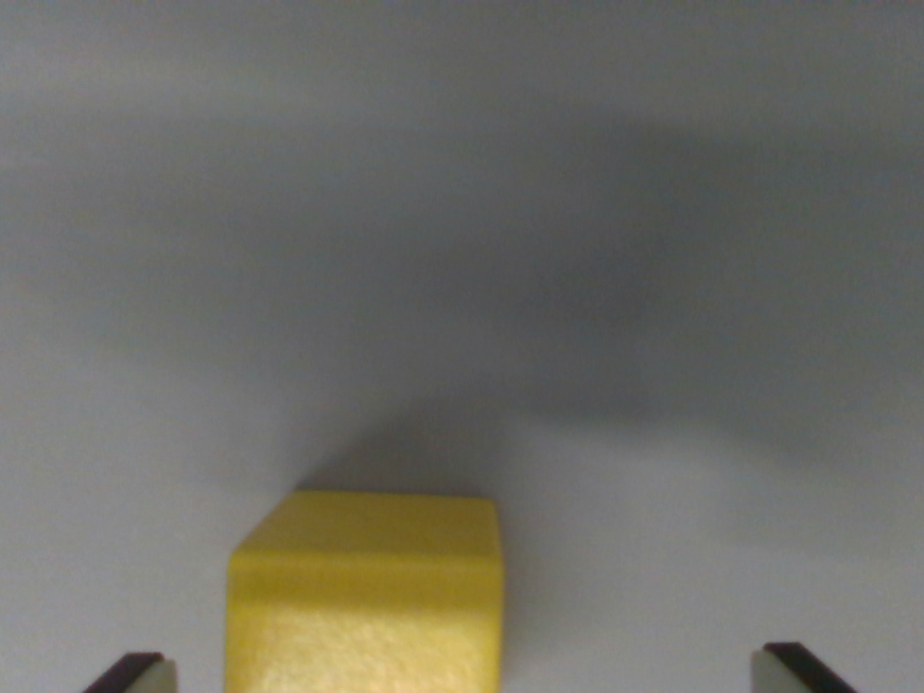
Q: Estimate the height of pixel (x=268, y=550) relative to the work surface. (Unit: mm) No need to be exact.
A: About 42 mm.
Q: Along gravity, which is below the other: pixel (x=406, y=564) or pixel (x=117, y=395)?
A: Pixel (x=117, y=395).
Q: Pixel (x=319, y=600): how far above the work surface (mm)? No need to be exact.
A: About 44 mm.
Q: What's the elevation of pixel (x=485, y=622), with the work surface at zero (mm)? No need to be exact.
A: About 43 mm.
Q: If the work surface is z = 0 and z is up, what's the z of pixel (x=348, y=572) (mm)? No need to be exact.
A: About 44 mm.
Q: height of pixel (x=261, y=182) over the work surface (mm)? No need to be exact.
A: About 0 mm.
